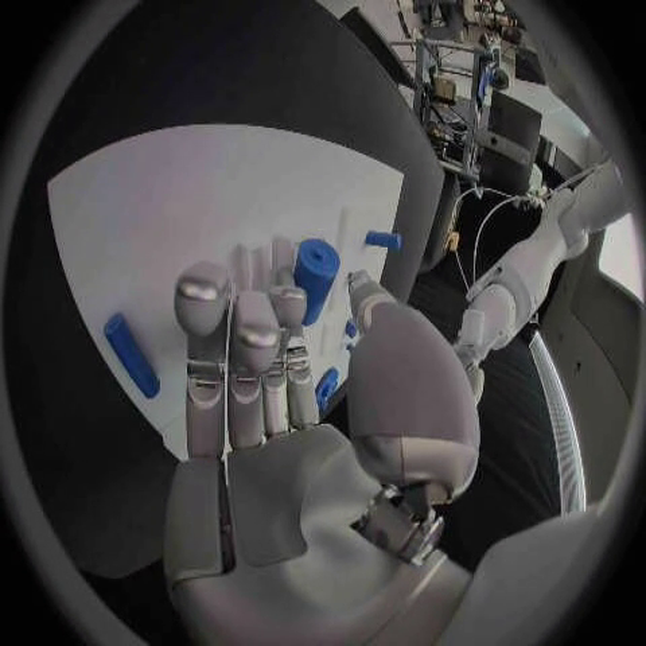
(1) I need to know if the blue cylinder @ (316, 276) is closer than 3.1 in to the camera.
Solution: no
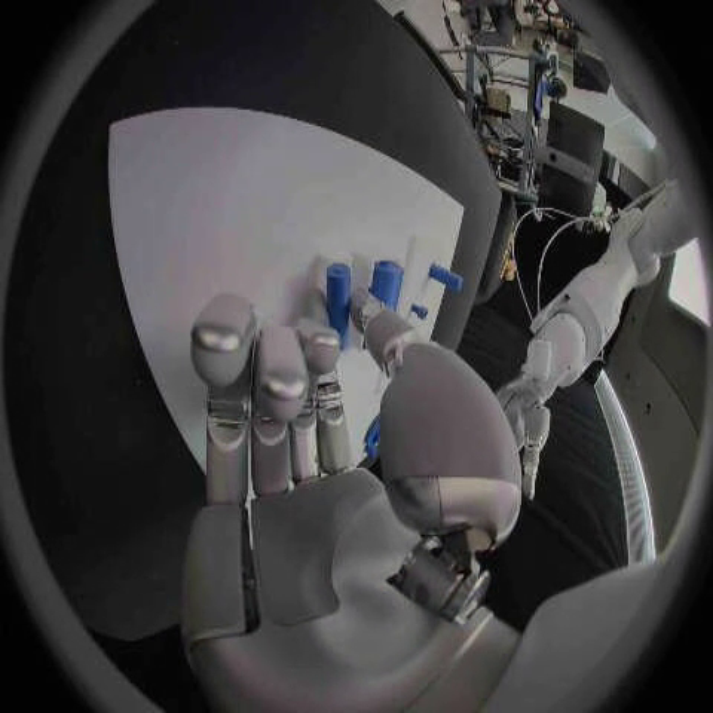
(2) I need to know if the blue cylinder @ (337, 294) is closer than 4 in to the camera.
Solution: no
